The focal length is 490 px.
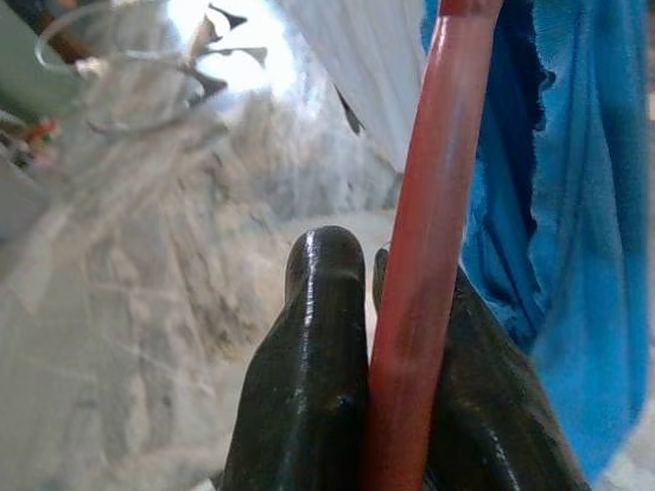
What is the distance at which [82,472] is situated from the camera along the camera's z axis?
1.096m

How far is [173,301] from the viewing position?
48.83 inches

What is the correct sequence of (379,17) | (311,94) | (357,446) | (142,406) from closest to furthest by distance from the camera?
(357,446) < (379,17) < (142,406) < (311,94)

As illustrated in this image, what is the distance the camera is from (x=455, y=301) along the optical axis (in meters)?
0.069

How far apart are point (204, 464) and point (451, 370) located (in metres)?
1.042

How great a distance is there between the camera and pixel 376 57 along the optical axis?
69.7 cm

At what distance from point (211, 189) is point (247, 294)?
0.412 metres

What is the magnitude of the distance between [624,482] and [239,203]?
1029mm

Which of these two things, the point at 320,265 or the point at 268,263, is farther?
the point at 268,263

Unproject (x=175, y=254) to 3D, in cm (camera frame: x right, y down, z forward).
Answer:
(-41.3, 2.3, 133.4)

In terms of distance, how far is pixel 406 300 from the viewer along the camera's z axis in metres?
0.060

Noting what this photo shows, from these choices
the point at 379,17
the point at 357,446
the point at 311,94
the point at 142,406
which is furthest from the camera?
the point at 311,94

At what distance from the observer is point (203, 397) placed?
105.5 centimetres

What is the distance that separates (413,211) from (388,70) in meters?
0.689

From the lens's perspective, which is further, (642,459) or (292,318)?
(642,459)

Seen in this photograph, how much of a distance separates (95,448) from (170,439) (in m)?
0.206

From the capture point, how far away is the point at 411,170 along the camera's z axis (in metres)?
0.067

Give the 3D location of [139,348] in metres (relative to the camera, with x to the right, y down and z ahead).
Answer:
(-0.460, 0.251, 1.211)

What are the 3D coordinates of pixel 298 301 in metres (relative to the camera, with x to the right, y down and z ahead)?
(-0.004, 0.008, 0.073)

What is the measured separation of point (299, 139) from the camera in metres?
1.366

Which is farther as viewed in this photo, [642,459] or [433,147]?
[642,459]

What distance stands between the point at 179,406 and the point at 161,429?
0.195 ft

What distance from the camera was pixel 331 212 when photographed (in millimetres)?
1170
